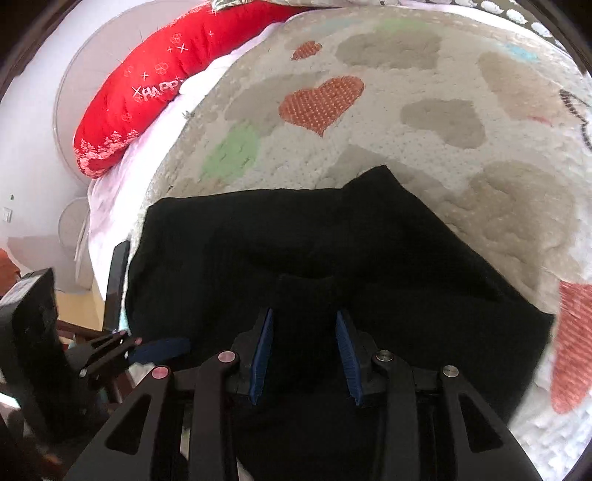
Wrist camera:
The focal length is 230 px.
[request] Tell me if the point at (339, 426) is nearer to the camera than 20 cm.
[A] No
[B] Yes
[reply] [B] Yes
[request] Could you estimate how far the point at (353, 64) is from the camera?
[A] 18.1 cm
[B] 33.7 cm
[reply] [A] 18.1 cm
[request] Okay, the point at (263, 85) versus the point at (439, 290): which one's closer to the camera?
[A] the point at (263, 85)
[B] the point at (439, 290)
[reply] [B] the point at (439, 290)
